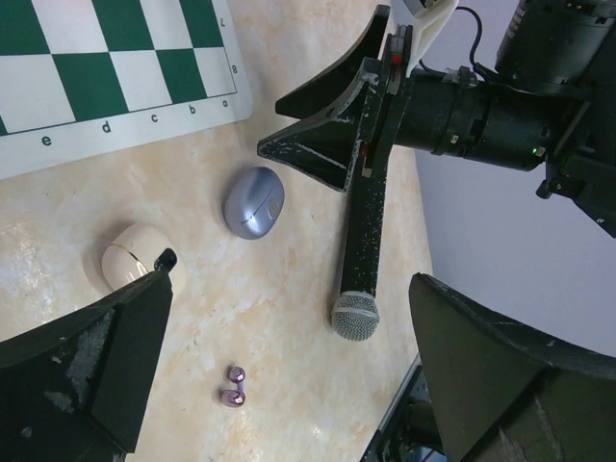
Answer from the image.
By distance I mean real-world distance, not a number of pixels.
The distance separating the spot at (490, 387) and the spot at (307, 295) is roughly 33.5 centimeters.
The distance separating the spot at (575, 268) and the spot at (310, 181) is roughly 56.0 centimeters.
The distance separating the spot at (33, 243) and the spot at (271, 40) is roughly 28.8 centimeters.
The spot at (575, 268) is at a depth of 73.7 centimeters.
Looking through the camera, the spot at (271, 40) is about 39.5 centimeters away.
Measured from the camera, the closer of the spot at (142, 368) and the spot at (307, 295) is the spot at (142, 368).
